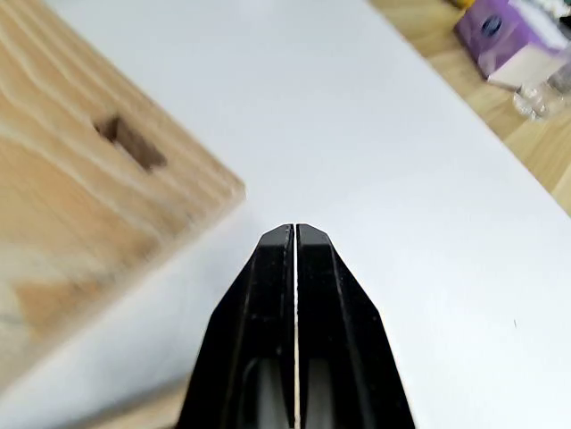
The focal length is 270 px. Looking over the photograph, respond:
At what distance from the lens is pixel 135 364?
11.4 centimetres

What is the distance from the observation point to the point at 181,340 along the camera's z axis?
0.124 m

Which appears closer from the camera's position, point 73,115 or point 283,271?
point 283,271

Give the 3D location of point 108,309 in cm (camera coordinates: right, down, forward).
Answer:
(-7.9, 3.7, 11.7)

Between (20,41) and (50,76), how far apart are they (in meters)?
0.031

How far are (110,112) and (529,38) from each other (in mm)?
448

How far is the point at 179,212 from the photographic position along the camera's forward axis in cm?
13.3

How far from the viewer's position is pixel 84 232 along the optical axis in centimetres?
11.4

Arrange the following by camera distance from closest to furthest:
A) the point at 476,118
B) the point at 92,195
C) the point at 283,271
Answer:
the point at 283,271 → the point at 92,195 → the point at 476,118

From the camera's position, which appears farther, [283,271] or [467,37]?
[467,37]

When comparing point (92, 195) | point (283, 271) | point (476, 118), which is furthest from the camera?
point (476, 118)

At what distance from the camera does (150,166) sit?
0.137 metres

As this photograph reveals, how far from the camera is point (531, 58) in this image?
1.073ft

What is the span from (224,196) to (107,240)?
0.057 metres

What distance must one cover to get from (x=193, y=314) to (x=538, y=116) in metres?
0.464

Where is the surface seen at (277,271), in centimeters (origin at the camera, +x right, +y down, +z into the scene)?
(-0.4, 1.2, 6.9)

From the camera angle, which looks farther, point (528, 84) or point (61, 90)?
point (528, 84)

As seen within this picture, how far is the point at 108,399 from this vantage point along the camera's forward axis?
0.107 meters

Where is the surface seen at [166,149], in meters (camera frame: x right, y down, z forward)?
(-0.066, -0.039, 0.142)

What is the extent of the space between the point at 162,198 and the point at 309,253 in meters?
0.091

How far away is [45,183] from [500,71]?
47.4 cm

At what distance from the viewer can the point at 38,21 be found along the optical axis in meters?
0.150

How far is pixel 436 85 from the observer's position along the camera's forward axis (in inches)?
12.51
